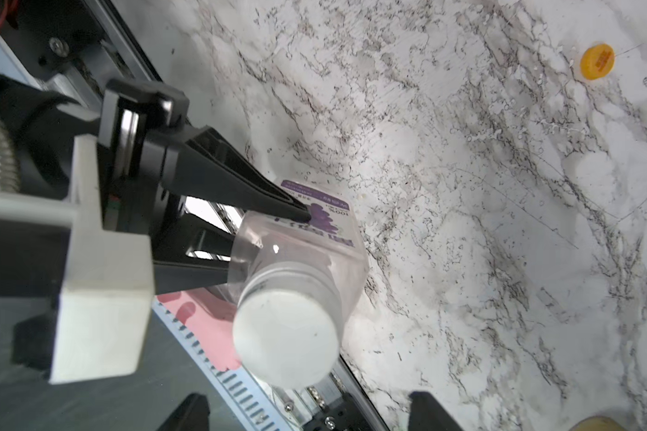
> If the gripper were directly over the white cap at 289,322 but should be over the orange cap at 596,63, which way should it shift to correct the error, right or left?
right
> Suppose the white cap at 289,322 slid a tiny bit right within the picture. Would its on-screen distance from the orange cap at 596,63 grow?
no
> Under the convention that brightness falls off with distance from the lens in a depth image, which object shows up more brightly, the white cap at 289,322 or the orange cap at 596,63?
the white cap
